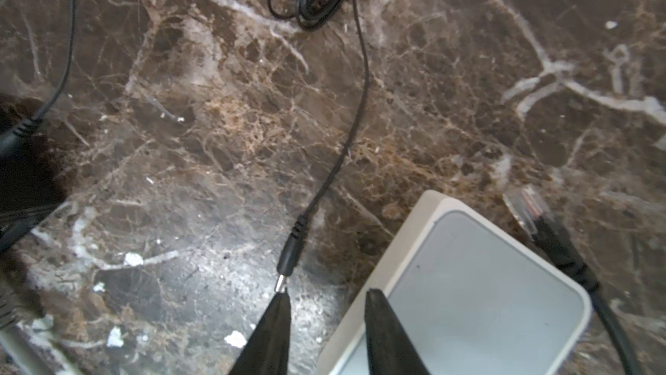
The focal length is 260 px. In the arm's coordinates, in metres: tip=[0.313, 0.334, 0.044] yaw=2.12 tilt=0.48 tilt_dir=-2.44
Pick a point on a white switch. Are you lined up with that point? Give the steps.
White switch: at (458, 289)
Spot straight below the gripper: (331, 270)
Gap right in the image ≈ 0.051 m
Gap up in the image ≈ 0.003 m
Image right, in the arm's axes = (cos(yaw), sin(yaw)) = (cos(2.12), sin(2.12)) = (-0.522, 0.853)
Image up, in the arm's axes = (-sin(yaw), cos(yaw)) = (-0.853, -0.522)
Move = gap right × image right + gap up × image up = 0.051 × (-0.522, 0.853) + 0.003 × (-0.853, -0.522) = (-0.029, 0.042) m
New position = tip + move = (0.313, 0.334) + (-0.029, 0.042) = (0.284, 0.376) m
Length of the move = √((-0.029)² + 0.042²) = 0.051 m
Lined up (within 0.02 m)? 0.051 ≥ 0.02, so no
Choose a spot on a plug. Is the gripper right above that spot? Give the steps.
Plug: at (287, 256)
Spot straight below the gripper: (331, 270)
Gap right in the image ≈ -0.021 m
Gap up in the image ≈ 0.006 m
Image right, in the arm's axes = (cos(yaw), sin(yaw)) = (cos(2.12), sin(2.12)) = (-0.522, 0.853)
Image up, in the arm's axes = (-sin(yaw), cos(yaw)) = (-0.853, -0.522)
Move = gap right × image right + gap up × image up = -0.021 × (-0.522, 0.853) + 0.006 × (-0.853, -0.522) = (0.006, -0.021) m
New position = tip + move = (0.313, 0.334) + (0.006, -0.021) = (0.319, 0.313) m
Length of the move = √(0.006² + (-0.021)²) = 0.022 m
Lined up (within 0.02 m)? 0.022 ≥ 0.02, so no
